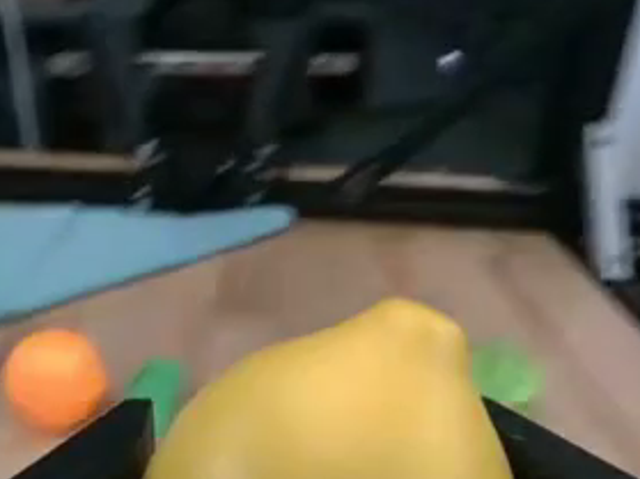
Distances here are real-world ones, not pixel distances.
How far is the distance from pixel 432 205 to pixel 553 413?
0.33 m

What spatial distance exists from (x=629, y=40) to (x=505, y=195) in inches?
7.45

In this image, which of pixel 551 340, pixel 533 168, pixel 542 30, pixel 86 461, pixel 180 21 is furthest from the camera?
pixel 533 168

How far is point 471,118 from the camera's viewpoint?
823 millimetres

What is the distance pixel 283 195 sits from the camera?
0.74 m

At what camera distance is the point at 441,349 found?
8.8cm

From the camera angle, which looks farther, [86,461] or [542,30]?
[542,30]

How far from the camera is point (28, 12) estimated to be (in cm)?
100.2

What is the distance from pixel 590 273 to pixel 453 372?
649 millimetres

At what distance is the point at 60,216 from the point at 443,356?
0.65m

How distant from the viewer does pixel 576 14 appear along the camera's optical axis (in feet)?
2.31

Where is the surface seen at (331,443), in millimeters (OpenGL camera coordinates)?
(1, -20, -73)

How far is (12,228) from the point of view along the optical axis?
0.64 m

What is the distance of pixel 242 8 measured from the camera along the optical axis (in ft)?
1.40

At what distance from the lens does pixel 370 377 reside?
0.268 ft

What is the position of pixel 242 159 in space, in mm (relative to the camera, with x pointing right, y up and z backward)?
(-82, 80, -764)

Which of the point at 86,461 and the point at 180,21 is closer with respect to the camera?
the point at 86,461

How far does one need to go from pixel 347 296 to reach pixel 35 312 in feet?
0.79

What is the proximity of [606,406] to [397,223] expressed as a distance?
31.9 centimetres

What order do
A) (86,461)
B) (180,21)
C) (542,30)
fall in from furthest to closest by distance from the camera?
(542,30)
(180,21)
(86,461)

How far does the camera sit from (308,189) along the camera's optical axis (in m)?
0.75

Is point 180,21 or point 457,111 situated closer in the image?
point 180,21

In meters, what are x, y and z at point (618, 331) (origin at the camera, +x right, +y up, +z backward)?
(0.228, -0.072, -0.594)
